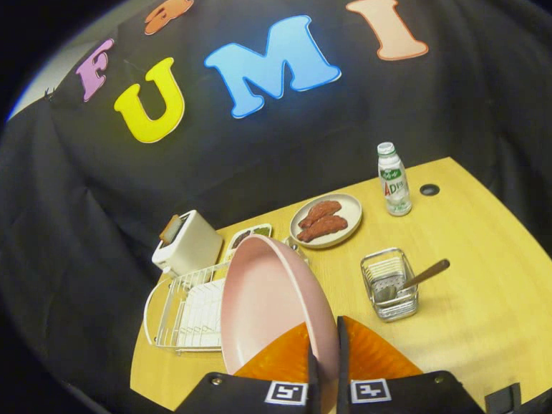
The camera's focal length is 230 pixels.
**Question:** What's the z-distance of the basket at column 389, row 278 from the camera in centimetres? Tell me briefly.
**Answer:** Roughly 32.1 cm.

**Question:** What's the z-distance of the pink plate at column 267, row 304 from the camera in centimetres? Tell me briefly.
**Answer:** Roughly 21.3 cm.

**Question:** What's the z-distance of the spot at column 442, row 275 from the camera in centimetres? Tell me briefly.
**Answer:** Roughly 32.1 cm.

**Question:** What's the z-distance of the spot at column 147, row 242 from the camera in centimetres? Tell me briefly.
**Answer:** Roughly 102.2 cm.

